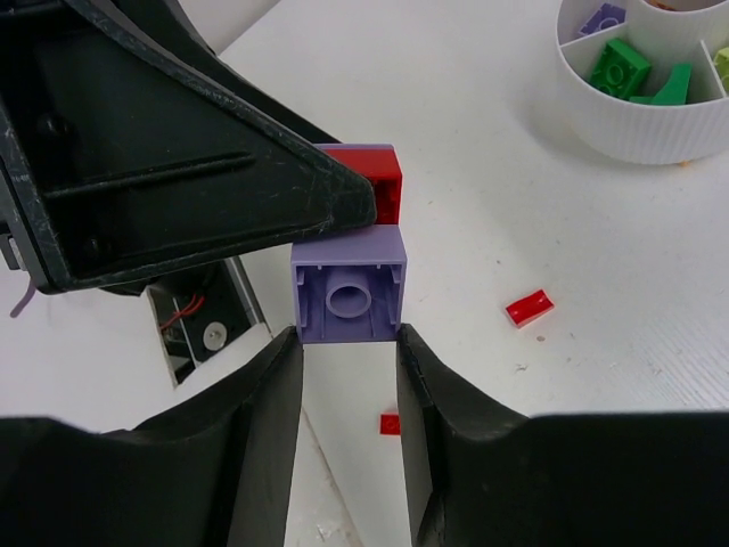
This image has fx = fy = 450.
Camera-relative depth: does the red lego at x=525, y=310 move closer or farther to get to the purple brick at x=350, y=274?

Closer

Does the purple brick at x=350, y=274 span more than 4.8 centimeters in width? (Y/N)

N

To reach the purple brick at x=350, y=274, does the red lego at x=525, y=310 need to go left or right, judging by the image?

Left

